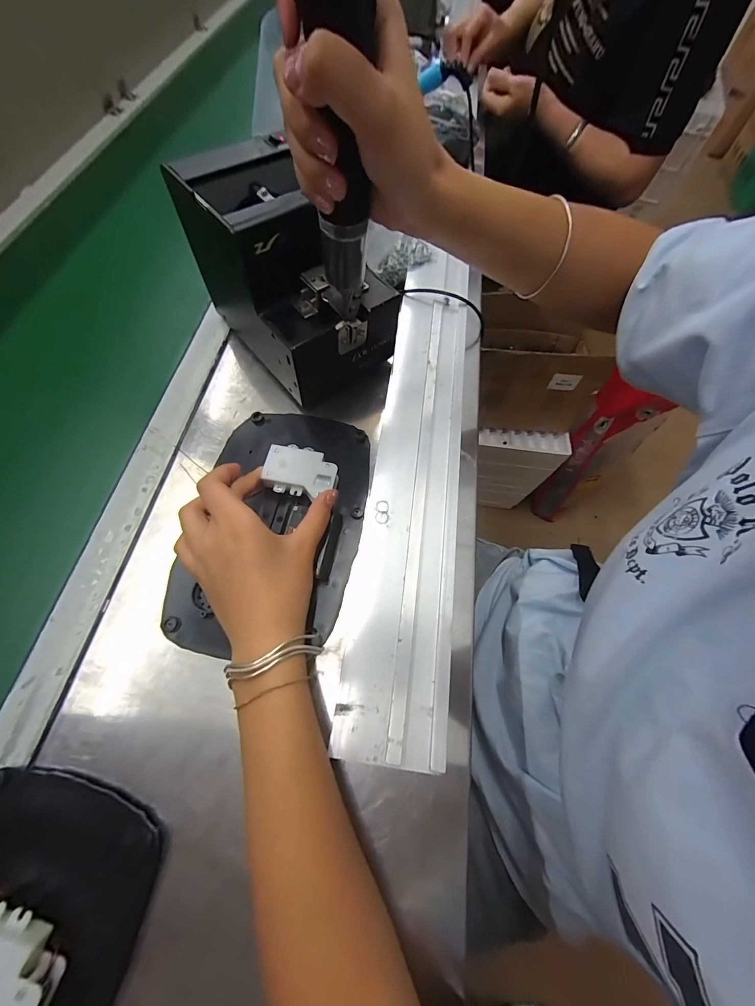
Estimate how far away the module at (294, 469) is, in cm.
30.8
